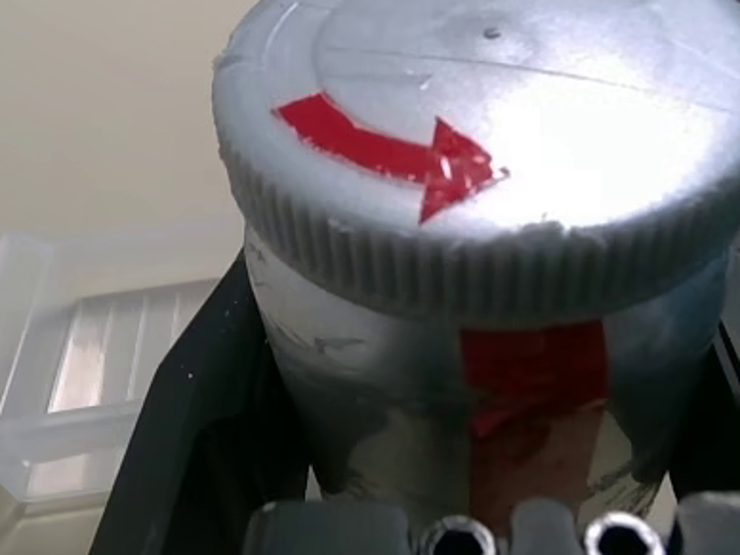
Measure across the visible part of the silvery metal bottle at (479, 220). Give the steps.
Physical size: about 5.3 cm
Edges: (220, 138), (722, 298)
Apparent size = sqrt((722 - 220)^2 + (298 - 138)^2) = 527 px
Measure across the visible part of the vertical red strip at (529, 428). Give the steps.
Physical size: about 1.3 cm
Edges: (471, 432), (599, 425)
Apparent size = sqrt((599 - 471)^2 + (432 - 425)^2) = 128 px
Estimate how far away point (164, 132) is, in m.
0.374
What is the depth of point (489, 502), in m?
0.082
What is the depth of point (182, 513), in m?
0.071
